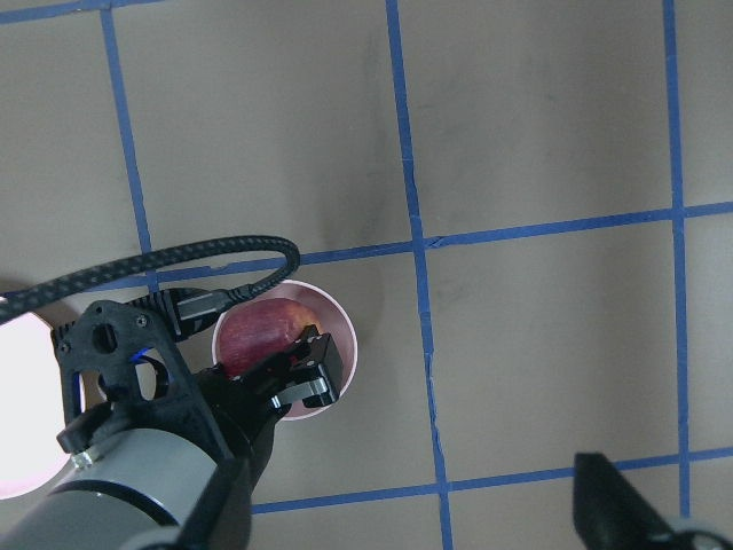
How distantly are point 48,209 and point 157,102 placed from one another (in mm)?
137

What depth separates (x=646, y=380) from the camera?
0.50 meters

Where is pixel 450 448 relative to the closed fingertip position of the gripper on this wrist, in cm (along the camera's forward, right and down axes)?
(34.8, 6.7, 10.6)

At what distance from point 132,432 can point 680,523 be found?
533 mm

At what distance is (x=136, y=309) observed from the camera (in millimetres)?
253

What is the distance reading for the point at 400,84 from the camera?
45.6 cm

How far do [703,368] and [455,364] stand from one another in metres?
0.23

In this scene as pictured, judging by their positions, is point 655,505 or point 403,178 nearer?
point 403,178

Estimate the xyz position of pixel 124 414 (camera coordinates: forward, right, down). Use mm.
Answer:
(247, -113, 64)

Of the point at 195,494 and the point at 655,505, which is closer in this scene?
the point at 195,494

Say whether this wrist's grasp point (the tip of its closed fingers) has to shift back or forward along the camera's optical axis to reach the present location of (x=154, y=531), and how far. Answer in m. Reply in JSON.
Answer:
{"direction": "forward", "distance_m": 0.040}

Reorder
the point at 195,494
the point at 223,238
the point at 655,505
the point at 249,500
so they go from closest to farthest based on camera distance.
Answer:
the point at 249,500 < the point at 195,494 < the point at 223,238 < the point at 655,505

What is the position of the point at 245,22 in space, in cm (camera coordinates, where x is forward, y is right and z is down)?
(44.7, -10.3, -21.4)

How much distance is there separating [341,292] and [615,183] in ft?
0.86

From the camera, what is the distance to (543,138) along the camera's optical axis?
0.46 metres

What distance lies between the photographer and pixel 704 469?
0.51 meters

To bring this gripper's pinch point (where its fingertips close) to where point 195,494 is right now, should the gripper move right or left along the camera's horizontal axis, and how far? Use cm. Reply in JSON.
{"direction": "left", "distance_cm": 8.6}

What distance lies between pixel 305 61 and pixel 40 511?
38.1 cm

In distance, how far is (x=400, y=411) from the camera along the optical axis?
502 mm

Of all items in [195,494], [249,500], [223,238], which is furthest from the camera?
[223,238]

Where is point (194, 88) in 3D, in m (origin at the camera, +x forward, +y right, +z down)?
(0.456, -0.149, -0.161)

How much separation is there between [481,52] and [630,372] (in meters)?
0.32

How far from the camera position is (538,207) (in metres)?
0.47

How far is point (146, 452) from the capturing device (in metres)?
0.23

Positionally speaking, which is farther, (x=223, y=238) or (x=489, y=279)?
(x=489, y=279)

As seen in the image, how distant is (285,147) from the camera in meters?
0.46

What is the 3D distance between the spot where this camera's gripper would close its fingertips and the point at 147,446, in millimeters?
131
